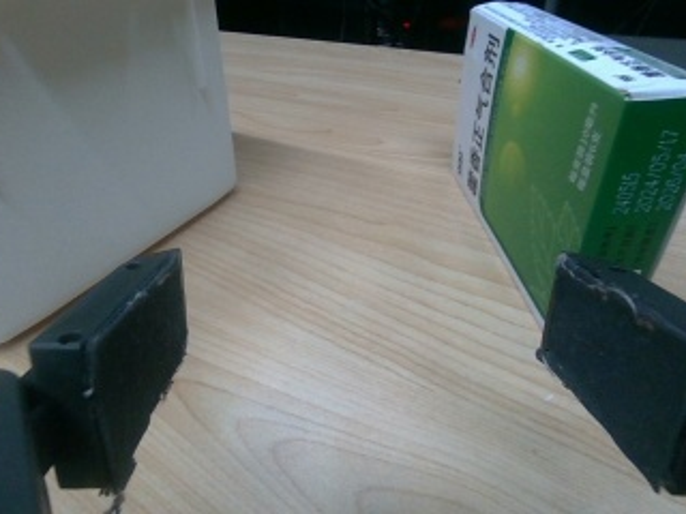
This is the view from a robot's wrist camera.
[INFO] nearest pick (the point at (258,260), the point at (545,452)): the point at (545,452)
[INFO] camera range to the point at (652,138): 13.0 centimeters
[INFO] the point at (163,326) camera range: 8.4 centimeters
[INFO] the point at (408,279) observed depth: 21.0 centimeters
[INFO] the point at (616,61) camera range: 14.4 centimeters
